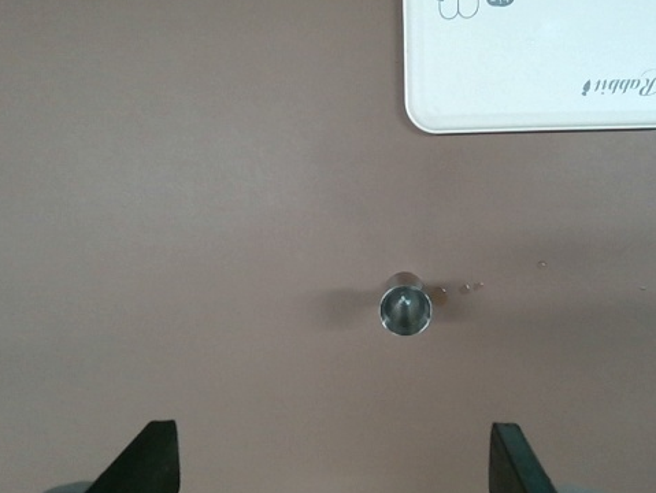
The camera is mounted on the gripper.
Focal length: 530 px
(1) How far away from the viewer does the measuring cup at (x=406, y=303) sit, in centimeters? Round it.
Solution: 54 cm
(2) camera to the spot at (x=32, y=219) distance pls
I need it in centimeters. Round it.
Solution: 63 cm
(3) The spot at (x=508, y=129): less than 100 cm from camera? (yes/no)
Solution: Yes
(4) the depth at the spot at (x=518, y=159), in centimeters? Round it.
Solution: 56 cm
